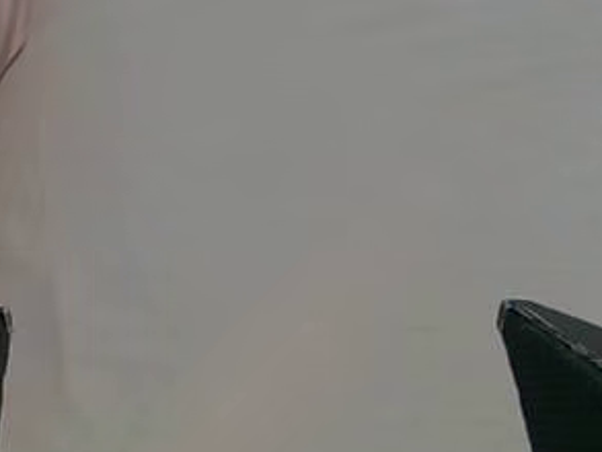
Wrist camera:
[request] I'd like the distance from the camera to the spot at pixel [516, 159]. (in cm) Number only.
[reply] 38.3
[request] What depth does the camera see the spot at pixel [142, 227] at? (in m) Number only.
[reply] 0.395
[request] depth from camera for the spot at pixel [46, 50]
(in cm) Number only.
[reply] 51.4
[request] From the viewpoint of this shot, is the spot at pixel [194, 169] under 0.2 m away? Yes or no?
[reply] No
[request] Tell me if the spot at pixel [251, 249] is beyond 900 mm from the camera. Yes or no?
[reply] No
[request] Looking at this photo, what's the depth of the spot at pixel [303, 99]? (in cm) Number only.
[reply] 43.8
